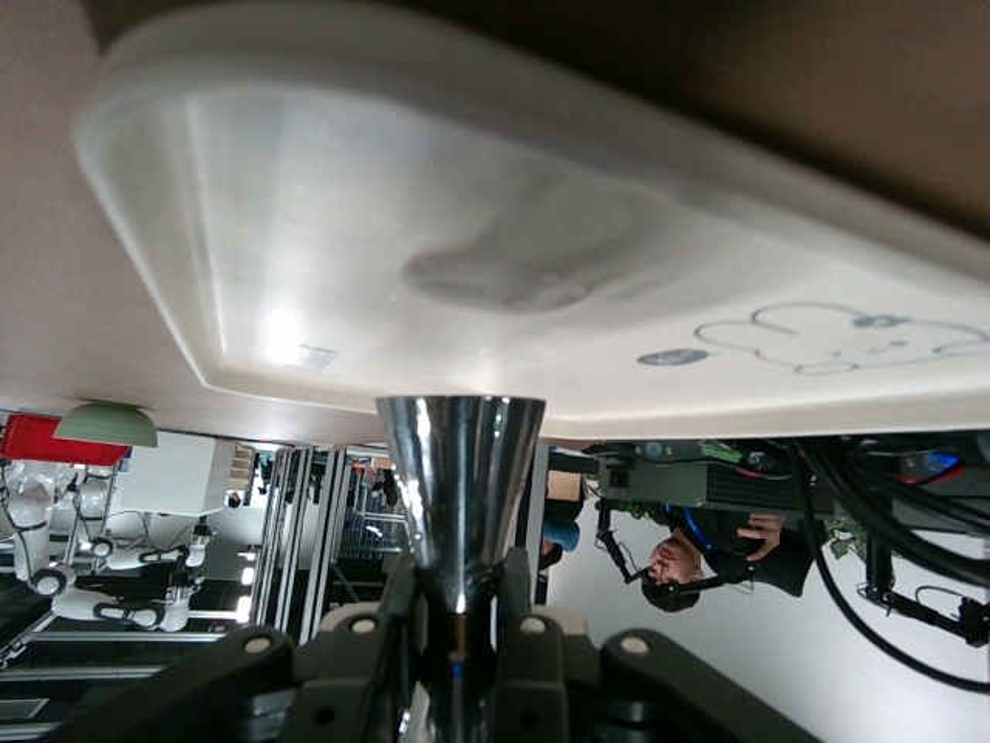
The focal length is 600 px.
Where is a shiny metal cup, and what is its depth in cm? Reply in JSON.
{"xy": [461, 449], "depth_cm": 12.9}
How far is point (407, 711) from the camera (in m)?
0.129
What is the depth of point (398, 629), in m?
0.122
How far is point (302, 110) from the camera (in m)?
0.073
